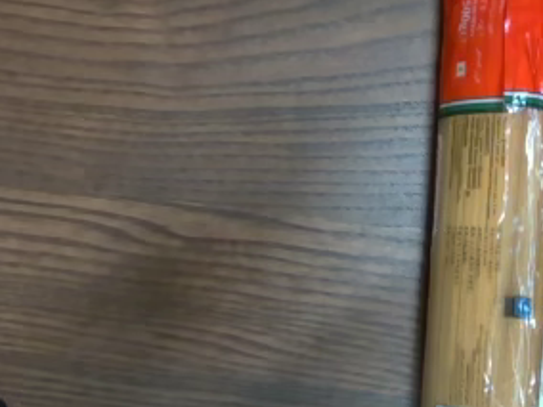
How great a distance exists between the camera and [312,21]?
27.5 centimetres

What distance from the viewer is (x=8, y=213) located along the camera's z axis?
28.7 centimetres

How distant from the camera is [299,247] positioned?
273 millimetres

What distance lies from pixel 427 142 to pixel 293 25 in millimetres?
78

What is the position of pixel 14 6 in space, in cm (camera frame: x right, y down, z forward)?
(-11.4, -8.8, 29.0)

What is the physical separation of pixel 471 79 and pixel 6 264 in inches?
8.46

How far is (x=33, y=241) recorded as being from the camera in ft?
0.94

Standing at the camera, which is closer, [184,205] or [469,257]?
[469,257]

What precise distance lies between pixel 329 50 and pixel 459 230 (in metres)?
0.10

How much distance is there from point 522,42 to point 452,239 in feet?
0.26

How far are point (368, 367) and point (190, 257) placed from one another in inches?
3.62

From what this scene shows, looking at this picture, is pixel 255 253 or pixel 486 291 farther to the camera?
pixel 255 253

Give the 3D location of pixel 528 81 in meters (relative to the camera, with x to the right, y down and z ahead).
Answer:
(0.097, -0.046, 0.226)

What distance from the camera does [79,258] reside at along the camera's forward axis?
0.930 ft

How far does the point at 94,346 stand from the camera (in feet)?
0.92

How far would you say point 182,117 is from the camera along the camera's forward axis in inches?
11.03

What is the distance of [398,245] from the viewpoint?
269 millimetres

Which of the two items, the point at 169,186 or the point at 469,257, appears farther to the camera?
the point at 169,186

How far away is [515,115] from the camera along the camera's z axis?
0.740 ft

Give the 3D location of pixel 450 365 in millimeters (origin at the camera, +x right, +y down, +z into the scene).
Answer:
(69, 63, 233)

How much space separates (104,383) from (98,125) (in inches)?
4.50
